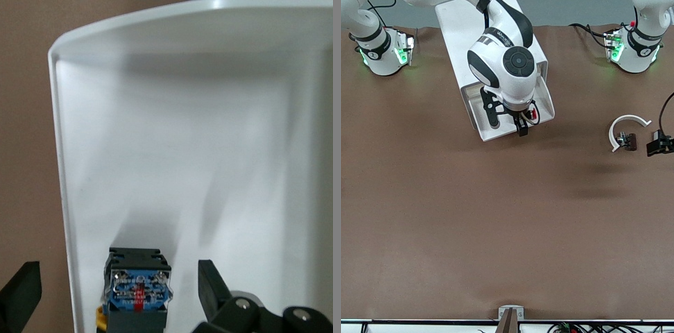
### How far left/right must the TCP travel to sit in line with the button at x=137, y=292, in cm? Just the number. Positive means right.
1.1

